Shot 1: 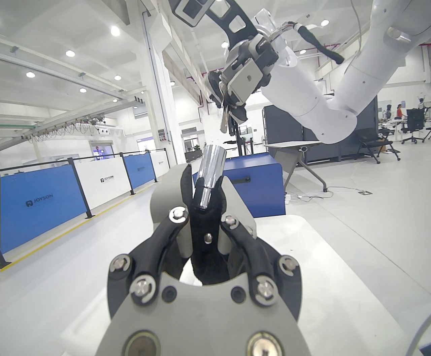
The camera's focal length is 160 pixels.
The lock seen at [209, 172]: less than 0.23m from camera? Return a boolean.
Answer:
true
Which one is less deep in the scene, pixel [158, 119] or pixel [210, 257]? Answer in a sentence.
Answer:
It looks like pixel [210, 257] is nearer.
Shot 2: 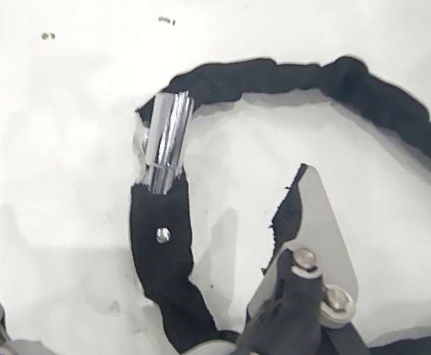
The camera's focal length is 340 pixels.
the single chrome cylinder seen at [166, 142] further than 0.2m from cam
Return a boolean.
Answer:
false
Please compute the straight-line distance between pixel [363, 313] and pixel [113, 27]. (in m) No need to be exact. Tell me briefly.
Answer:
Approximately 0.2m.
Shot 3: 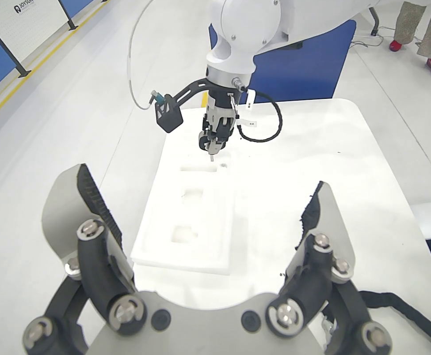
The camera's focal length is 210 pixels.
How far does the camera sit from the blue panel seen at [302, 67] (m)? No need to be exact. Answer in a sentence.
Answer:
I'd estimate 0.6m.
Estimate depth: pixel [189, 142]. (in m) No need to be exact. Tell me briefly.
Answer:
About 0.6m from the camera.
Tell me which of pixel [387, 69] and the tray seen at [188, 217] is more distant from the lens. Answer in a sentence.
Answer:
Pixel [387, 69] sits farther back.
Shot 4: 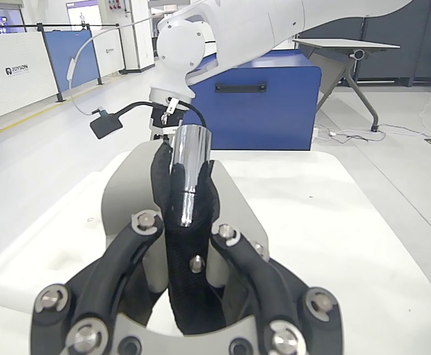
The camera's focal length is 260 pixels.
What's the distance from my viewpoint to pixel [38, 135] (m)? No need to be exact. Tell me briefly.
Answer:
2.7m, roughly.
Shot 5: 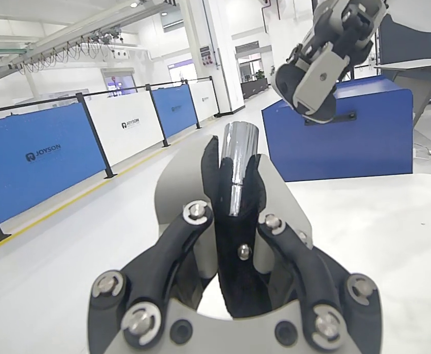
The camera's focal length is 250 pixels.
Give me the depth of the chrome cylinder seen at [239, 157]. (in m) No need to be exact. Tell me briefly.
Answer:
Estimated at 0.1m.
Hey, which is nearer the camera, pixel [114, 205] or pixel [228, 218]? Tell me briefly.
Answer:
Closer: pixel [228, 218]
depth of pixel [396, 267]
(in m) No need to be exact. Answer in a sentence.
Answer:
The camera is 0.3m from pixel [396, 267].
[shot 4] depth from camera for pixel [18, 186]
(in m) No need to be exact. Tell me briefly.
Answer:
Close to 1.7m.
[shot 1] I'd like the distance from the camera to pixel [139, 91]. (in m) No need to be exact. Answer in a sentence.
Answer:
Pixel [139, 91] sits about 5.3m away.
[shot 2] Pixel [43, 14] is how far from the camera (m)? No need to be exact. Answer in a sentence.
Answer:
I'd say 0.2m.
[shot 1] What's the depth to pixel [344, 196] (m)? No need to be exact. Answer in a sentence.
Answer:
It's about 2.0m away.
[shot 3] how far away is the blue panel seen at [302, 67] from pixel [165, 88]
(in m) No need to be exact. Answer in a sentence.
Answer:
It comes to 1.5m.
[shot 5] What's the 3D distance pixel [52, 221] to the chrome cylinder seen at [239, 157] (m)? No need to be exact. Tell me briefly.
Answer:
Around 3.0m, point to point.
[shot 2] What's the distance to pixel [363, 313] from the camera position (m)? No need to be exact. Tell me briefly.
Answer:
About 0.2m from the camera.
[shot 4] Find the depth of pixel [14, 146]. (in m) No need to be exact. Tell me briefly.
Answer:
Maybe 2.4m.
